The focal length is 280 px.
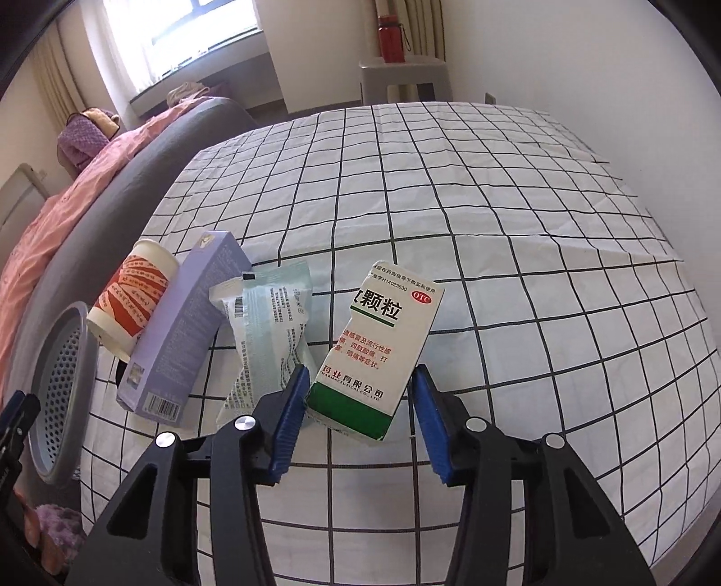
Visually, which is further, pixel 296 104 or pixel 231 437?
pixel 296 104

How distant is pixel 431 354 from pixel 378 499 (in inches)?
3.55

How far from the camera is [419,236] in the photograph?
20.6cm

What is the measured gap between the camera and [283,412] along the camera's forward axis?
0.08 meters

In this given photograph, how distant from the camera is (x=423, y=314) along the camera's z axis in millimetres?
122

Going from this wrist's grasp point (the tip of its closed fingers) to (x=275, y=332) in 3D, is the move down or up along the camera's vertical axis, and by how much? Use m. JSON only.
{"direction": "up", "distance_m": 0.019}

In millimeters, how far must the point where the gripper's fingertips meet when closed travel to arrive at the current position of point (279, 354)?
49

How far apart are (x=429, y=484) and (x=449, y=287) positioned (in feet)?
0.41

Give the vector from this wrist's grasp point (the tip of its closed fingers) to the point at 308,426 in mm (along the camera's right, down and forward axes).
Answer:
(-32, 36, 19)

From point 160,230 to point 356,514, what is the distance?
37.5 cm

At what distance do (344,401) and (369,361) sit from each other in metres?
0.02

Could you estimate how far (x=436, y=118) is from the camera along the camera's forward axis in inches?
13.71

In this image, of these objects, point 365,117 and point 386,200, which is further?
point 365,117

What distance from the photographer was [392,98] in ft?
2.46

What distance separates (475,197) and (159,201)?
0.71m

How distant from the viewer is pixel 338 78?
134.9cm

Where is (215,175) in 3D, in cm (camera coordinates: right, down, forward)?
(-22.0, -19.3, 34.6)

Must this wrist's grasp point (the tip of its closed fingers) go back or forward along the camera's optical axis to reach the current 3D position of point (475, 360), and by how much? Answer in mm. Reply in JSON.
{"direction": "forward", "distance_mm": 25}

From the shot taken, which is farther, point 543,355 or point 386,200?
point 386,200

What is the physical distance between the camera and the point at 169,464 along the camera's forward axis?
5.1 centimetres

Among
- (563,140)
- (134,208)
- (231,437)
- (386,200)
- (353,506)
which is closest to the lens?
(231,437)

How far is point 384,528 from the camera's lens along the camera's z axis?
10.9 cm

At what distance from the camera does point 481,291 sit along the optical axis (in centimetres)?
17.8

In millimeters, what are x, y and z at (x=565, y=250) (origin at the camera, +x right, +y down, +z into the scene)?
(170, -43, 182)

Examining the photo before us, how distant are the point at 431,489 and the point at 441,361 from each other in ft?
0.25

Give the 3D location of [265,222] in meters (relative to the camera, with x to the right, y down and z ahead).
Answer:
(-0.095, -0.080, 0.256)

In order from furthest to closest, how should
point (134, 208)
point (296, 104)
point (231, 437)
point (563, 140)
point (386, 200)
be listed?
1. point (296, 104)
2. point (134, 208)
3. point (563, 140)
4. point (386, 200)
5. point (231, 437)
